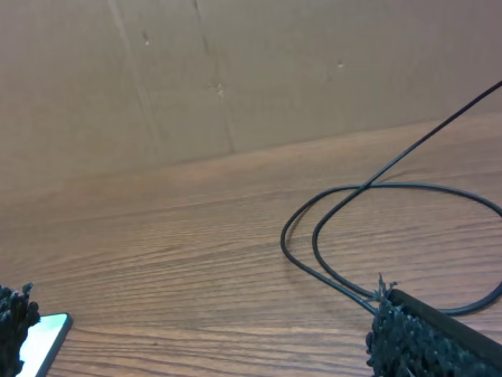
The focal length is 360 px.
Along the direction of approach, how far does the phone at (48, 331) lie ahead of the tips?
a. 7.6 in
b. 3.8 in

a. 7.6 in

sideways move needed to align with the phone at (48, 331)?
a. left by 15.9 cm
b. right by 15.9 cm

a. left by 15.9 cm

